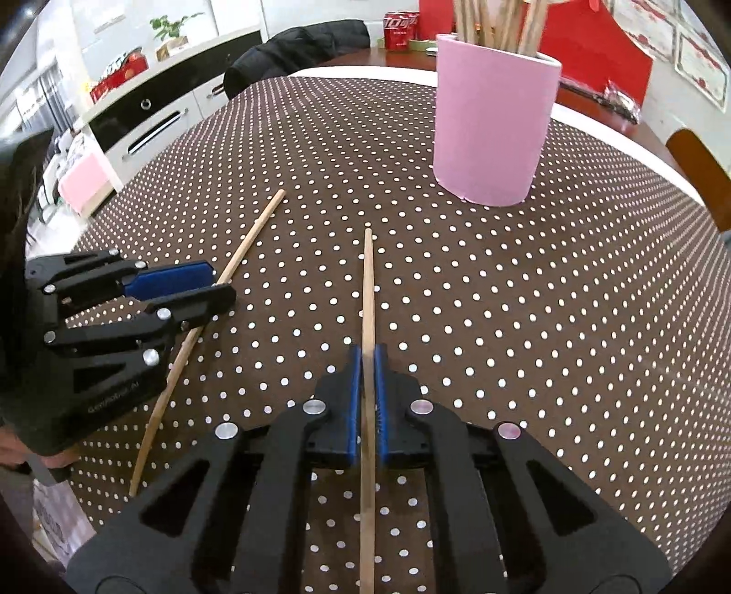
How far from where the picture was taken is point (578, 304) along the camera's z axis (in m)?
0.130

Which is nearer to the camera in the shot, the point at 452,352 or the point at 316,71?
the point at 452,352

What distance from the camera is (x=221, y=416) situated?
0.371ft

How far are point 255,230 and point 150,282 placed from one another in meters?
0.078

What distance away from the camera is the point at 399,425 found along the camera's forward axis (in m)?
0.074

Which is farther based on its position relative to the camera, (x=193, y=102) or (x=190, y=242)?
(x=193, y=102)

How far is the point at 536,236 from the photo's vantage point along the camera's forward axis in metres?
0.159

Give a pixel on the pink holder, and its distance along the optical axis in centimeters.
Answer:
(491, 124), 13.3 centimeters

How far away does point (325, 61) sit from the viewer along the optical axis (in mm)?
547

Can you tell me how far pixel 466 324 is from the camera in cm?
13.3

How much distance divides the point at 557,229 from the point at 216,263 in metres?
0.233

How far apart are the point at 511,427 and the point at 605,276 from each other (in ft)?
0.483

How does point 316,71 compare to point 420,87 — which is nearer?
point 420,87

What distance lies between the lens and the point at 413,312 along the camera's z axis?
0.138 m

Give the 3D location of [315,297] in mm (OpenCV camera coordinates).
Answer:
(-27, 8, 147)

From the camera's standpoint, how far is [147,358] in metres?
0.077

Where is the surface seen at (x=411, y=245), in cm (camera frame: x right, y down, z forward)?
(2.6, -2.2, 16.2)

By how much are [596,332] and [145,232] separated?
13.79 inches
